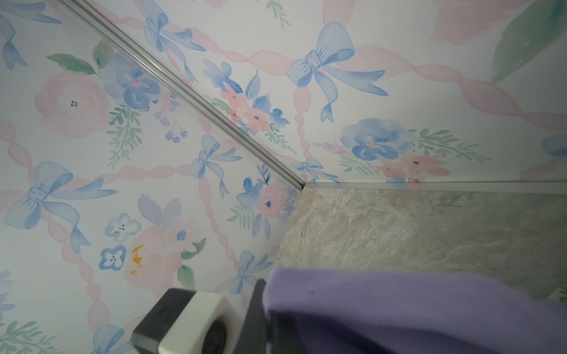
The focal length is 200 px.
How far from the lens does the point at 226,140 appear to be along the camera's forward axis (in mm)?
705

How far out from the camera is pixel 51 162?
46.0 cm

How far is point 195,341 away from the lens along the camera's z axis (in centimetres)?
9.2

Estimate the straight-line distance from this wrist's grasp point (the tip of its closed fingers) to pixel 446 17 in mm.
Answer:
340

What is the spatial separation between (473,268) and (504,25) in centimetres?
33.8

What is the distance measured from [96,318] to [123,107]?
0.514 metres

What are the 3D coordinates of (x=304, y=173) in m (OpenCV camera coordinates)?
(0.141, -0.017, 0.771)

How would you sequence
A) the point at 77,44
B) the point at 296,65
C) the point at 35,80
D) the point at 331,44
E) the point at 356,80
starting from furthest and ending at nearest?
the point at 77,44 → the point at 35,80 → the point at 296,65 → the point at 356,80 → the point at 331,44

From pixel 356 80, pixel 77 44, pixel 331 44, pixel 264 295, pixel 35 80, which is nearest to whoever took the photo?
pixel 264 295

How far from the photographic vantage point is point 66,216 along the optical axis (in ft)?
1.538

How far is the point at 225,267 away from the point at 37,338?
44.2cm

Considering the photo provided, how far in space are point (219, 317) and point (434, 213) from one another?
1.623ft

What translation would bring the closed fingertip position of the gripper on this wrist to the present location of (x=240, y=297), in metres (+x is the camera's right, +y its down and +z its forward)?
(-0.099, 0.350, 0.618)

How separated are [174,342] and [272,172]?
2.375 feet

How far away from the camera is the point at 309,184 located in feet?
2.686

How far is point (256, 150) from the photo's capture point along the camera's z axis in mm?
742

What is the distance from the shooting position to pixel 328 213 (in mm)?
643

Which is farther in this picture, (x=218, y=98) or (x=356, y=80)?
(x=218, y=98)

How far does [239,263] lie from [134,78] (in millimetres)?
636

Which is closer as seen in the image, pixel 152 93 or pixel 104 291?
pixel 104 291

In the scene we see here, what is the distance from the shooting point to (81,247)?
0.482m

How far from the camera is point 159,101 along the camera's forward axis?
0.597 m

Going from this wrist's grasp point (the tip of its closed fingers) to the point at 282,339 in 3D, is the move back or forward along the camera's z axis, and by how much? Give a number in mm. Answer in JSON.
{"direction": "back", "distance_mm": 30}

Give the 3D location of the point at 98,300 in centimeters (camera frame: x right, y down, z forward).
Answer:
(-42.3, 28.8, 49.7)

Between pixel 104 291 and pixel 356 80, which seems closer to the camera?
pixel 356 80

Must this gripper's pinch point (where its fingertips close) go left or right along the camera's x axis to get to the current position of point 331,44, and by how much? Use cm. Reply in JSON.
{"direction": "right", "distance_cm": 10.4}

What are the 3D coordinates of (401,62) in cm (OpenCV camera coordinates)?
(19.9, -16.1, 29.6)
